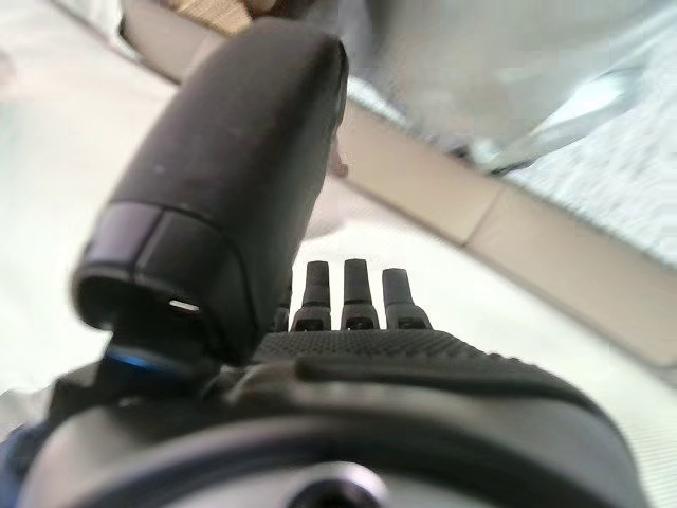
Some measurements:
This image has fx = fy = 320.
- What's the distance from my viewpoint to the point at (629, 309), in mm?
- 306 millimeters
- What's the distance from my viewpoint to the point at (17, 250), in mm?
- 315 millimeters
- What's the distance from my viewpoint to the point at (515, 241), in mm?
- 329 millimeters
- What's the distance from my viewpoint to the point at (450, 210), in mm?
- 345 millimeters
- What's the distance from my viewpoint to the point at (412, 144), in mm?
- 355 millimeters
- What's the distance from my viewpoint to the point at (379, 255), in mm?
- 264 millimeters
